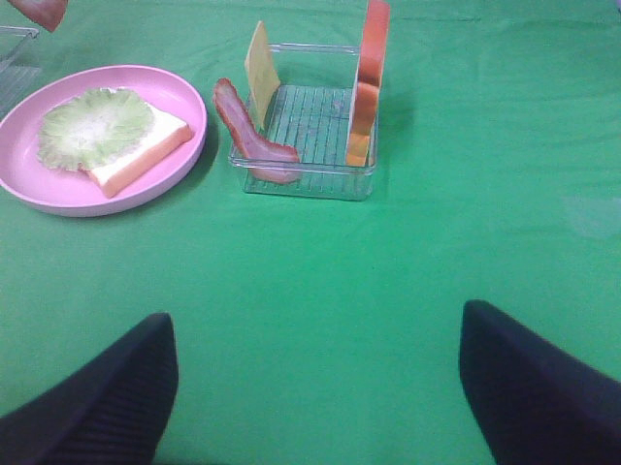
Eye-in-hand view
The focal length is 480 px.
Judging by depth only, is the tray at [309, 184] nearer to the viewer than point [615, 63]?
Yes.
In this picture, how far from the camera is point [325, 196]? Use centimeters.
45.5
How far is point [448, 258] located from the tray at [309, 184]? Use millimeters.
143
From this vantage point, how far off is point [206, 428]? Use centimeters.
33.1
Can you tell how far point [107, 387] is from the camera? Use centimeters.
8.4
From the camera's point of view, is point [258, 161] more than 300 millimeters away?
Yes.
